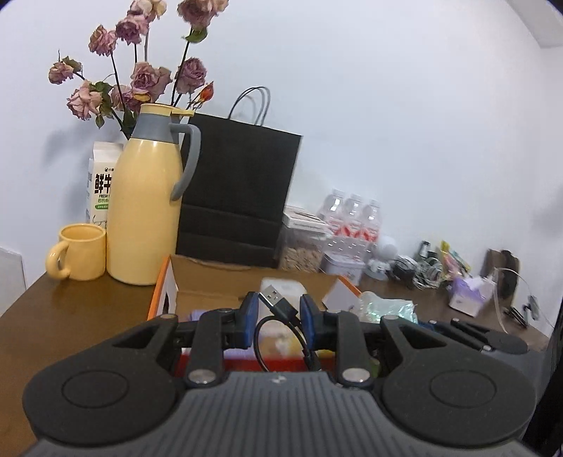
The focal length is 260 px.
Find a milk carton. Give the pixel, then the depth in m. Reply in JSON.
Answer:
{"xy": [100, 183], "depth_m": 0.419}

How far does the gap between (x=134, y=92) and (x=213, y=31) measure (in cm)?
33.0

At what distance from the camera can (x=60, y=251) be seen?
1.020 feet

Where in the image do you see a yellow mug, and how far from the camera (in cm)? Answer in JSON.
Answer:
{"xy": [79, 251], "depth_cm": 34.5}

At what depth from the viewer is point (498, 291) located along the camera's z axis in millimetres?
887

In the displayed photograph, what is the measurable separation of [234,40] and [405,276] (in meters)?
0.85

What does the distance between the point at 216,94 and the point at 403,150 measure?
0.57 meters

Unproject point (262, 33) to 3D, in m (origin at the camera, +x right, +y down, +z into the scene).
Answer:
(-0.046, -0.534, 0.544)

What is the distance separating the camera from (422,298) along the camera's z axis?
673 millimetres

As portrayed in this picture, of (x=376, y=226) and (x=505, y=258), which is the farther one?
(x=505, y=258)

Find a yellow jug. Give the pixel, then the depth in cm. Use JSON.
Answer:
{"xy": [147, 207], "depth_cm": 38.5}

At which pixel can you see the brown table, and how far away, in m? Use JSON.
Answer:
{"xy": [70, 316], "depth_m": 0.272}

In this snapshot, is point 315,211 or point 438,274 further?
point 438,274

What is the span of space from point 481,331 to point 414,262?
656 millimetres

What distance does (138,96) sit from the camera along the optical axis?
1.204 ft

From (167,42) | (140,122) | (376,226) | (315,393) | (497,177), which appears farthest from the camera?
(497,177)

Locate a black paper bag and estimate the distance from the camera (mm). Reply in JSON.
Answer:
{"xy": [239, 190], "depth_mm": 557}

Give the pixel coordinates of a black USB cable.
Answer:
(281, 309)

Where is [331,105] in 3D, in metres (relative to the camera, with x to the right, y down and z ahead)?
(0.139, -0.352, 0.644)

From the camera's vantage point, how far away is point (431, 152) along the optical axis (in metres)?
0.75

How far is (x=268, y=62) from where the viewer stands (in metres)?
0.57

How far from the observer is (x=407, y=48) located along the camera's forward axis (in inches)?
24.58

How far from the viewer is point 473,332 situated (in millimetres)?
173
